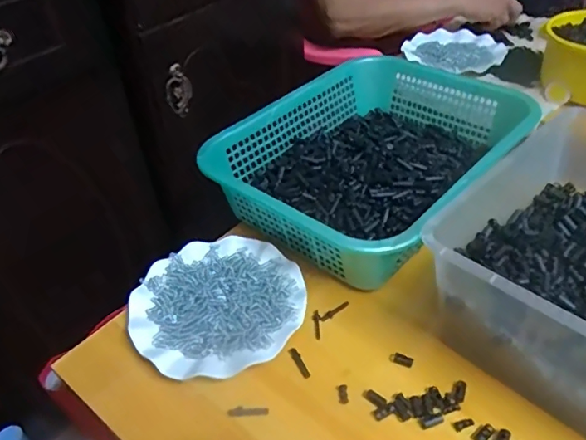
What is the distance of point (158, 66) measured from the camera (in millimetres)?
778

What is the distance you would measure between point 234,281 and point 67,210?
32.3cm

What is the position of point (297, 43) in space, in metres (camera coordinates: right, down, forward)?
(0.009, -0.360, 1.040)

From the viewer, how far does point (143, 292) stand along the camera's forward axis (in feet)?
1.83

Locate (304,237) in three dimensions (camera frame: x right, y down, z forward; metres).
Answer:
(0.012, 0.019, 0.549)

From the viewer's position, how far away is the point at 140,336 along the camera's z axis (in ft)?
1.66

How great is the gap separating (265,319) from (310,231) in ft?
0.34

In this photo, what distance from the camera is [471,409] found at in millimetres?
452

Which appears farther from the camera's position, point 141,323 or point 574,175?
point 574,175

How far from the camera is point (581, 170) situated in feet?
1.93

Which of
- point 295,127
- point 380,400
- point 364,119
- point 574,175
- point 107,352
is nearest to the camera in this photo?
point 380,400

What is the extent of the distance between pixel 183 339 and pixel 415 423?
0.24 meters

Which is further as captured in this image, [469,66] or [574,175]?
[469,66]

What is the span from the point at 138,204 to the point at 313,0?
1.996 feet

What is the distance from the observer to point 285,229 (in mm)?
575

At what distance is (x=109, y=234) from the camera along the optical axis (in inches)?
31.39

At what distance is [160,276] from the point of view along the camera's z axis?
22.44 inches

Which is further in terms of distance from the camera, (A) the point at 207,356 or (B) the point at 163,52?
(B) the point at 163,52

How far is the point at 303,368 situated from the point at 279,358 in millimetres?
25

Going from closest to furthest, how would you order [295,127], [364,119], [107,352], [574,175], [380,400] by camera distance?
[380,400] → [107,352] → [574,175] → [295,127] → [364,119]

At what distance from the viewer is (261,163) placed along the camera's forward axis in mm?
701

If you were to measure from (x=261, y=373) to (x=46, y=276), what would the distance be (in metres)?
0.46

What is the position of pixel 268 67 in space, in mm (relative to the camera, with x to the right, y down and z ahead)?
(-45, -280, 940)
